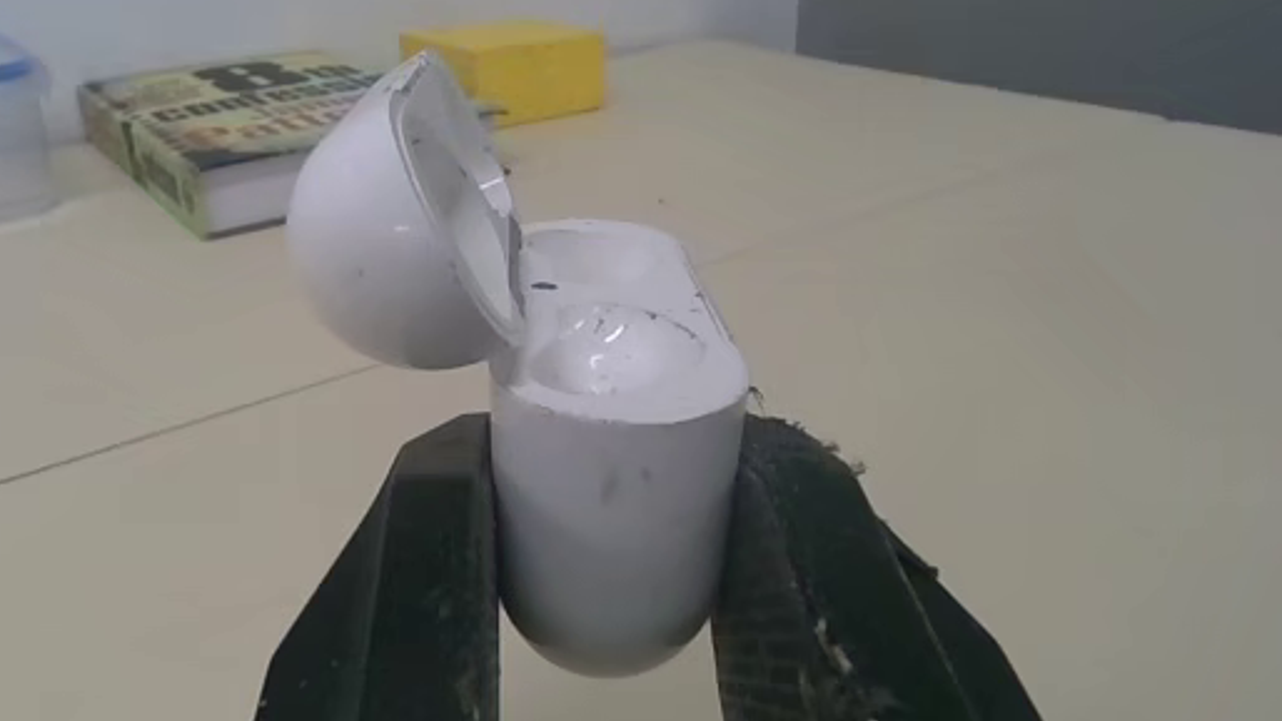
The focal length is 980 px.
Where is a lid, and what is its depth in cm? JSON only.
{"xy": [400, 220], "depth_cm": 6.8}
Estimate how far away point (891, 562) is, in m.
0.068
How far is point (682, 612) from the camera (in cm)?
8.1
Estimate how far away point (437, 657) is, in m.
0.062
